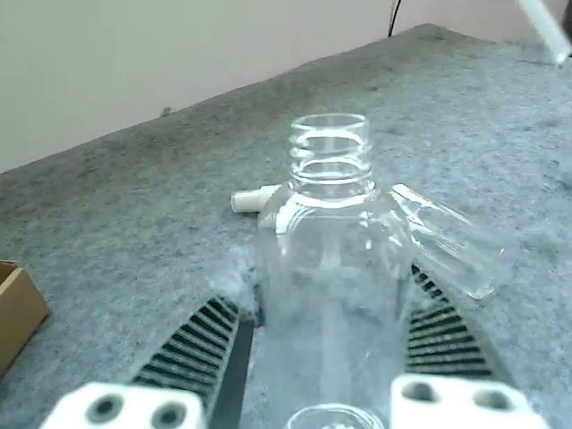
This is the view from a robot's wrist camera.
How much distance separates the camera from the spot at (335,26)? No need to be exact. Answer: 58 cm
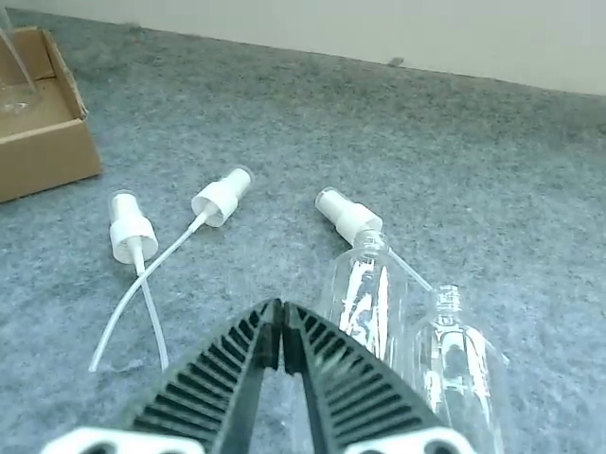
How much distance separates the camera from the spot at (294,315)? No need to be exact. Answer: 12 cm
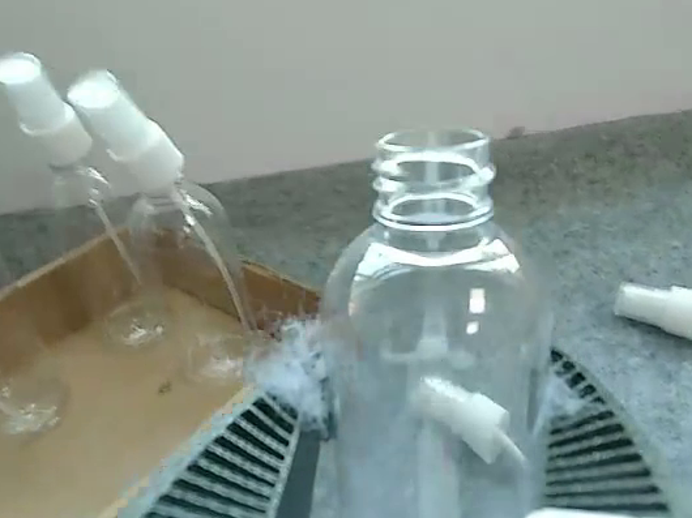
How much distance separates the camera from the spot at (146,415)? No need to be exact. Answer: 28 cm
